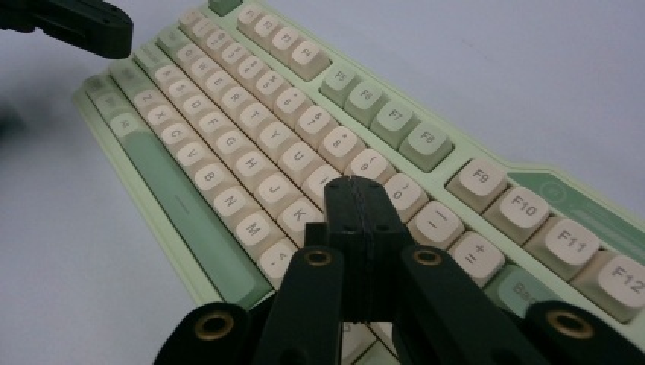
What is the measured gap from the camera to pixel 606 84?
193mm

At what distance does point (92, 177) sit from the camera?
20.7 cm

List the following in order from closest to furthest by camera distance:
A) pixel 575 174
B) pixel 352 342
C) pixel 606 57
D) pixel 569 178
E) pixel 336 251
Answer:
pixel 336 251
pixel 352 342
pixel 569 178
pixel 575 174
pixel 606 57

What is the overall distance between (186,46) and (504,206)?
0.668ft

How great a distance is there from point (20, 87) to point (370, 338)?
31.9 cm

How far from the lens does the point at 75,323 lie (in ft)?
0.535

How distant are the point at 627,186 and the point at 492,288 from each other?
0.104 m

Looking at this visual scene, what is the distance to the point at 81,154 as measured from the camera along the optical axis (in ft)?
0.715

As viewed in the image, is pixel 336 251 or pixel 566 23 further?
pixel 566 23

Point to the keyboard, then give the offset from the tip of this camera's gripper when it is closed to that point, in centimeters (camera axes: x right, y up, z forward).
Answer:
(251, 143), offset (-4.5, 2.9, 6.1)

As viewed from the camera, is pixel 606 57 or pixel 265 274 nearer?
pixel 265 274

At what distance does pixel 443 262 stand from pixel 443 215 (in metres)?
0.070

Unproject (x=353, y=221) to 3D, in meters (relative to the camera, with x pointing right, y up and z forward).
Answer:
(0.008, -0.009, 0.082)

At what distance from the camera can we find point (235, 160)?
0.167m

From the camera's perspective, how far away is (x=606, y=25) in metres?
0.215

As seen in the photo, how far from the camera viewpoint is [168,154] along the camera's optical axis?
0.180 m

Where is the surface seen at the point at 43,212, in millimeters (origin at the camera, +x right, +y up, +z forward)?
(-169, -17, 199)

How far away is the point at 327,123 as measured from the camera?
0.536 feet
